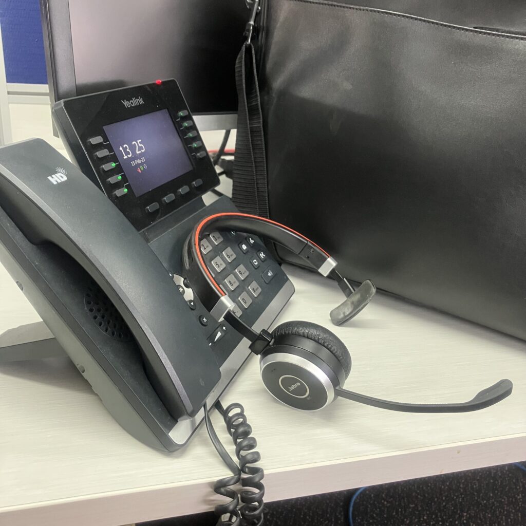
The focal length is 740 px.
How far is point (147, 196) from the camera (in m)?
0.52
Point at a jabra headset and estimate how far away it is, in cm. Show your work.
Pixel: (304, 343)
Endpoints: (188, 241), (462, 412)
Size in the image = √((462 - 188)² + (412 - 241)²) = 323 px
True size ≈ 19.8 cm
Depth = focal length × true size / size in the image = 740 × 19.8 / 323 = 45.4 cm
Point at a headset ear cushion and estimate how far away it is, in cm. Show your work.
Pixel: (317, 337)
Endpoints: (283, 323), (350, 355)
Size in the image = √((350 - 283)² + (355 - 323)²) = 74 px
True size ≈ 4.5 cm
Depth = focal length × true size / size in the image = 740 × 4.5 / 74 = 45.0 cm
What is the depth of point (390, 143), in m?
0.53
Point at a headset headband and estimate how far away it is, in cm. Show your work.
Pixel: (285, 242)
Endpoints: (189, 237), (375, 290)
Size in the image = √((375 - 189)² + (290 - 237)²) = 193 px
True size ≈ 14.3 cm
Depth = focal length × true size / size in the image = 740 × 14.3 / 193 = 54.8 cm
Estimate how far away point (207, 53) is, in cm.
67.5
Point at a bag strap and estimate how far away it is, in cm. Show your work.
Pixel: (249, 135)
Endpoints: (250, 212), (254, 2)
Size in the image = √((254 - 250)² + (212 - 2)²) = 210 px
True size ≈ 17.2 cm
Depth = focal length × true size / size in the image = 740 × 17.2 / 210 = 60.6 cm
